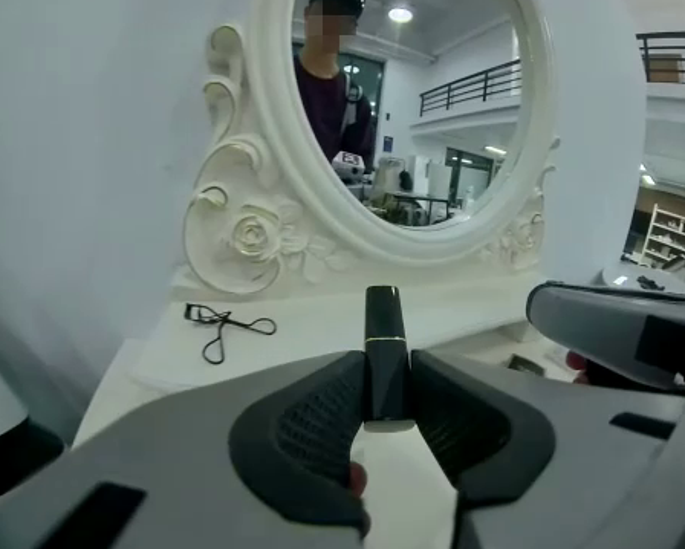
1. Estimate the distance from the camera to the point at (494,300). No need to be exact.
about 0.35 meters
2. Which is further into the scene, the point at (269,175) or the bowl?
not in this picture
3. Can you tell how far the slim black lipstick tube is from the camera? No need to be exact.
about 0.11 meters
